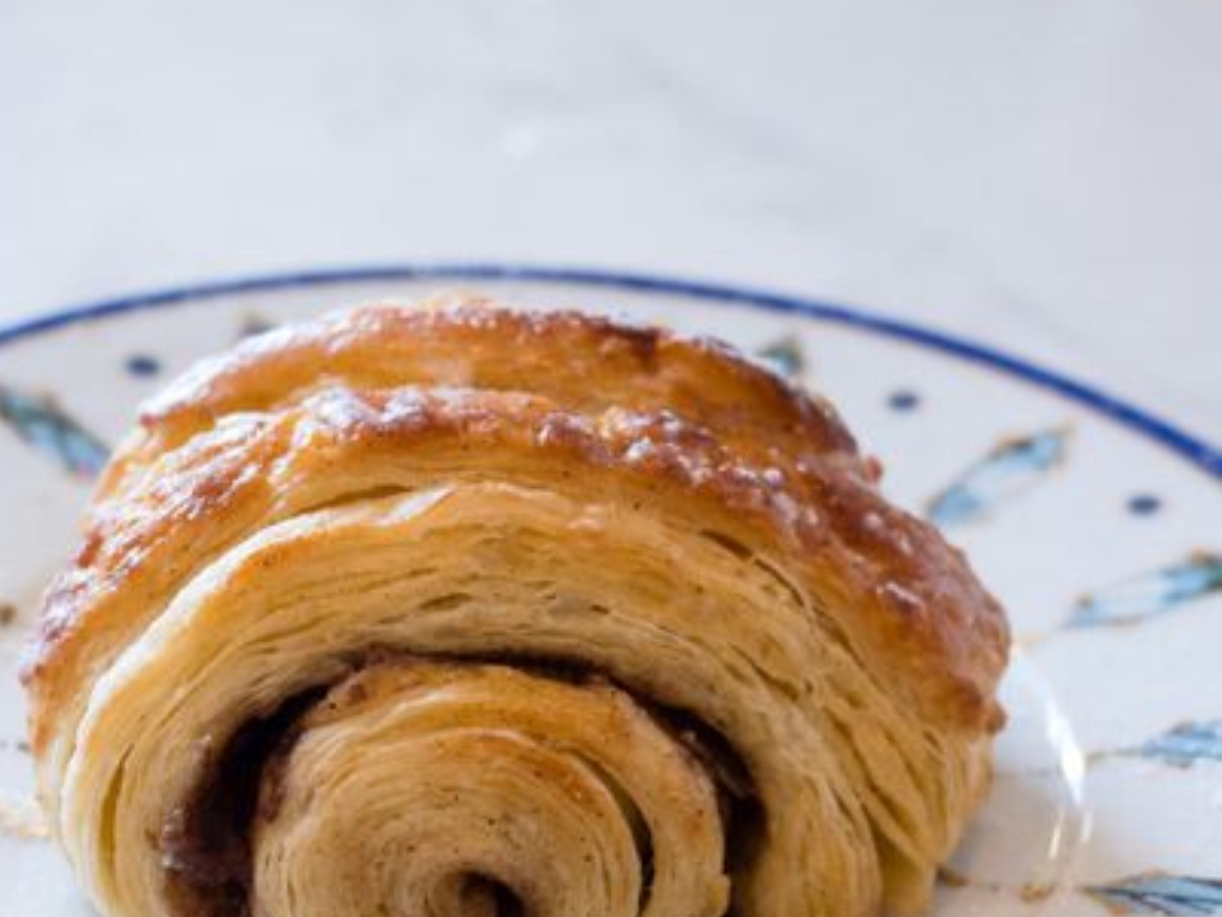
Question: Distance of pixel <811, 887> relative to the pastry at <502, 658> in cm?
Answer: approximately 4.1cm

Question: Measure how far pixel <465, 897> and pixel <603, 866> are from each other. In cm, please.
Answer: approximately 1.6cm

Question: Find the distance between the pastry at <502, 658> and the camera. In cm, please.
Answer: approximately 39.0cm

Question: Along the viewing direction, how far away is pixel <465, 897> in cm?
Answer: approximately 39.1cm

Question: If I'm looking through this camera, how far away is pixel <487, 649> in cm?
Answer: approximately 38.8cm

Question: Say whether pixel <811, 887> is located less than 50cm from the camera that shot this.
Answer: yep

